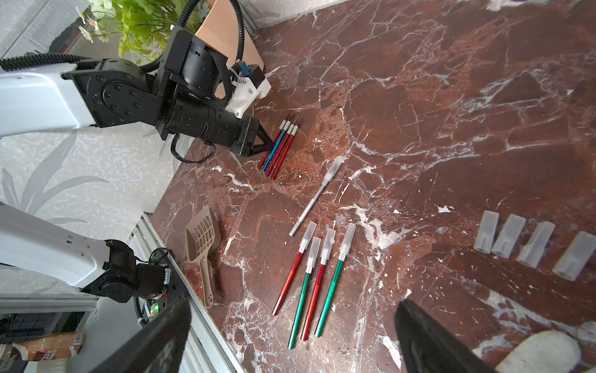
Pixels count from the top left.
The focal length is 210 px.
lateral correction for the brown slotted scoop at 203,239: left
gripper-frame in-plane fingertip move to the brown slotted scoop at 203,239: left by 19.8cm; down by 22.0cm
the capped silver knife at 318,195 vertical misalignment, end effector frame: down by 7.6cm
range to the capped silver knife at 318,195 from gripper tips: 25.5cm
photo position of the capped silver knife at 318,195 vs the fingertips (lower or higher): higher
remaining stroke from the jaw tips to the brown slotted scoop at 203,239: 30.8cm
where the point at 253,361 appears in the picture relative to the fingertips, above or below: below
